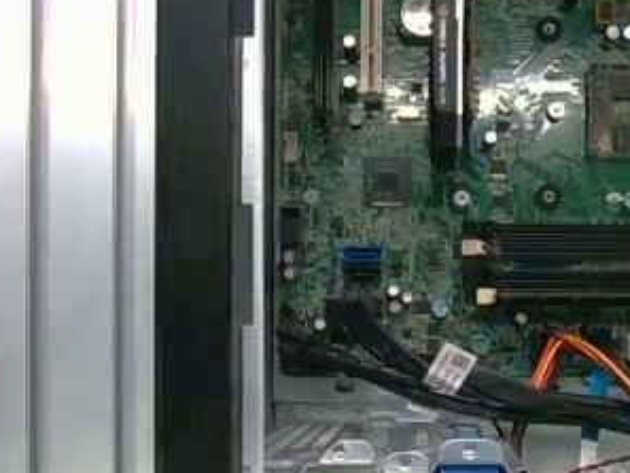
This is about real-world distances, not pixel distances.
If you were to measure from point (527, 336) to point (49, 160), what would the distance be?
9.31 inches

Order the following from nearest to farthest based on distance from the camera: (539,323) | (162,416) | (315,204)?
1. (162,416)
2. (539,323)
3. (315,204)

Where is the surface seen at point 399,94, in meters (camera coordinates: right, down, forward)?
(0.039, -0.063, 0.383)

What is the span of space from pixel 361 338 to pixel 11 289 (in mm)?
183

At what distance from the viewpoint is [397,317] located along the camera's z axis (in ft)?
1.213

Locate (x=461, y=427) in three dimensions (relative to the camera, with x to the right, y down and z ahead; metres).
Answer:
(0.048, 0.063, 0.272)

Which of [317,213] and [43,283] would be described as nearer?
[317,213]

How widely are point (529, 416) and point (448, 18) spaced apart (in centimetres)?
15.0

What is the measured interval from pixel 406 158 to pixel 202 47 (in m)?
0.165

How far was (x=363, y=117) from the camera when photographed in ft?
1.262

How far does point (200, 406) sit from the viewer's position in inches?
8.62

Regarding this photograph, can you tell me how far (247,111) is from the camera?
0.233 meters

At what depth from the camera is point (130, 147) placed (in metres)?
0.417

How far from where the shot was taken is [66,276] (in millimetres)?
412

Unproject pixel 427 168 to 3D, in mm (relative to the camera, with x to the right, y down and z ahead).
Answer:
(51, -30, 379)

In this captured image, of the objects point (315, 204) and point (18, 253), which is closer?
point (315, 204)

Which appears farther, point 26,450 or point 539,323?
point 26,450

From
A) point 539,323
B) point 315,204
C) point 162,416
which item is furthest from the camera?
point 315,204

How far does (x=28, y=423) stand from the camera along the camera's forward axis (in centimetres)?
40.5

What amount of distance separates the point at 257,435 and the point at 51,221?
0.750 feet

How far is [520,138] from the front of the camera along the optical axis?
37.5 centimetres

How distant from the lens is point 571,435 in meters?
0.342

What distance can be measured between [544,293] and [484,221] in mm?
40
